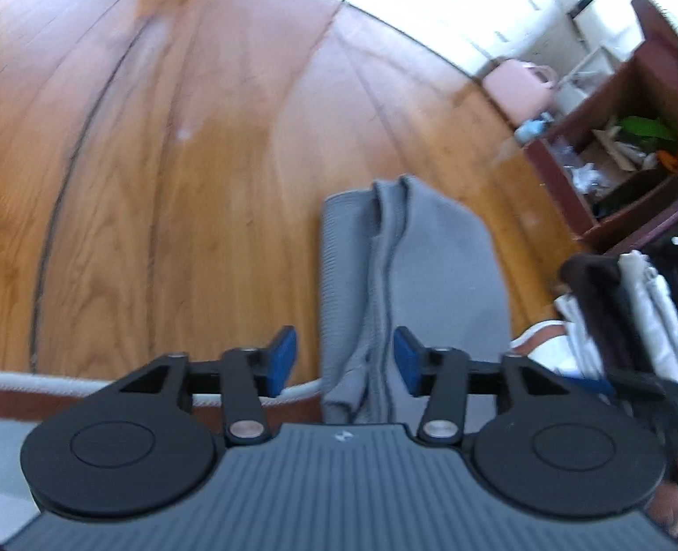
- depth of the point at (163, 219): 18.9 centimetres
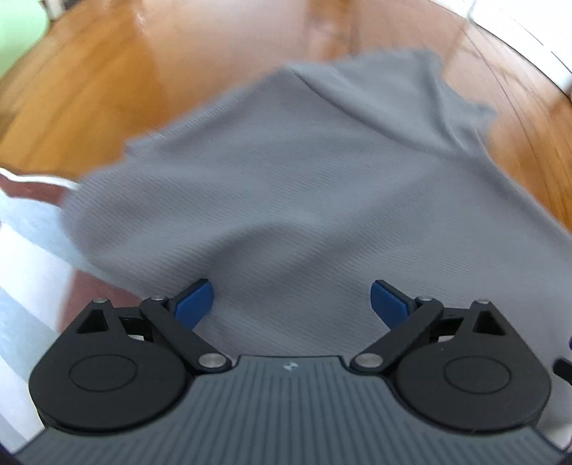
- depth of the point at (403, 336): 7.4 centimetres
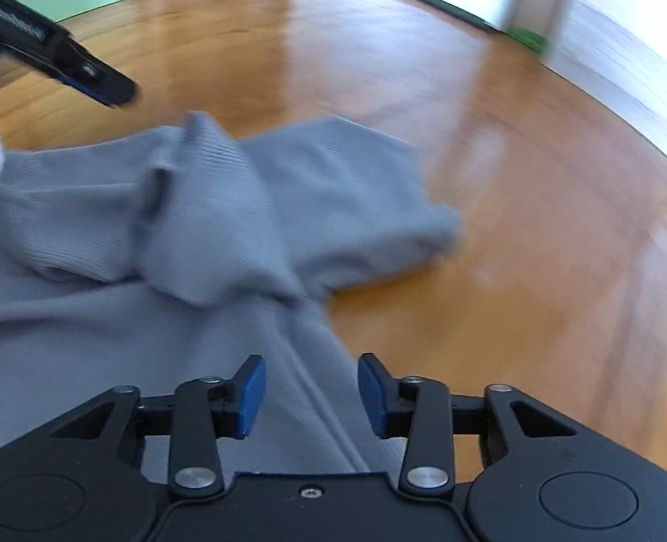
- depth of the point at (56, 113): 35.1 centimetres
